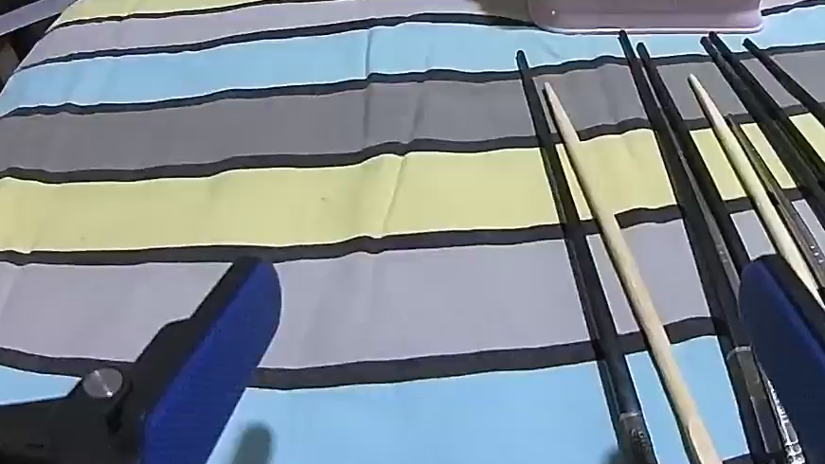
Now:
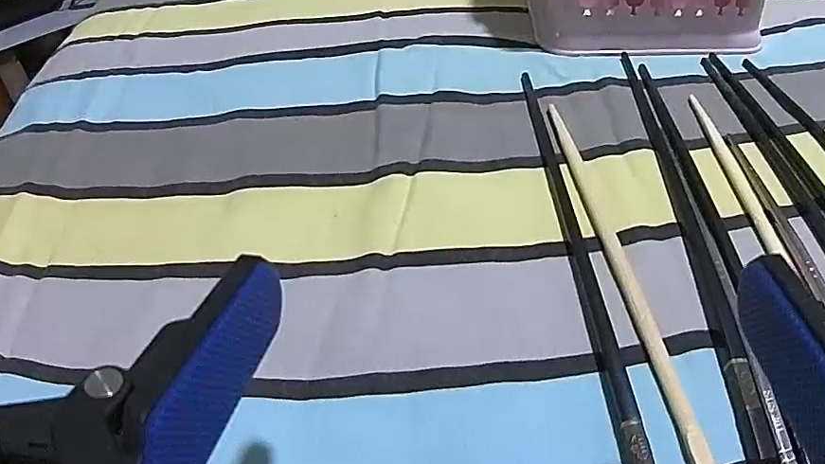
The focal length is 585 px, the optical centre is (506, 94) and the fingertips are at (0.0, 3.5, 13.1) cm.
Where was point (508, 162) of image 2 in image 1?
[502, 142]
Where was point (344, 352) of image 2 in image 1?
[332, 339]
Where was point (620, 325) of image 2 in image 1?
[619, 311]
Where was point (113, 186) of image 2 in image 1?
[98, 169]
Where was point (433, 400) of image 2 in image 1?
[424, 389]
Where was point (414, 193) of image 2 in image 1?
[405, 174]
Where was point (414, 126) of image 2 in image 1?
[405, 105]
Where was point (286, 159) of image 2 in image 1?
[273, 140]
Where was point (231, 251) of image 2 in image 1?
[216, 235]
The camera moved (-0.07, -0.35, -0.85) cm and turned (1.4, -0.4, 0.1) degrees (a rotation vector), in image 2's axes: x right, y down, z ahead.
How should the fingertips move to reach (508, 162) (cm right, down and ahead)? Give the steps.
Match in image 1: (502, 142)
Lens distortion: small
Corrected for the turn = (502, 142) rotated by (-1.4, 0.4, -0.1) degrees = (506, 156)
Shift in y = 156 − 162 = -6 px, too small to triangulate
Depth ≈ 25.7 cm
Right of the camera = (x − centre x) × depth ÷ focal length = (508 − 506) × 25.7 ÷ 585 = 0.1 cm
Down from the camera = (y − centre y) × depth ÷ focal length = (162 − 94) × 25.7 ÷ 585 = 3.0 cm
Offset = (right, down, depth) − fingertips = (0.1, 3.0, 25.7) − (0.0, 3.5, 13.1) = (0.1, -0.5, 12.6) cm
Between the fingers? no
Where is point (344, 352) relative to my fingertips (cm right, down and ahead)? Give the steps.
Match in image 1: (332, 339)
Lens distortion: too large to triangulate
Depth ≈ 17.6 cm
Right of the camera ≈ -5.4 cm
Down from the camera ≈ 8.6 cm
Offset = (right, down, depth) − fingertips = (-5.4, 8.6, 17.6) − (0.0, 3.5, 13.1) = (-5.4, 5.1, 4.5) cm
Between the fingers? no
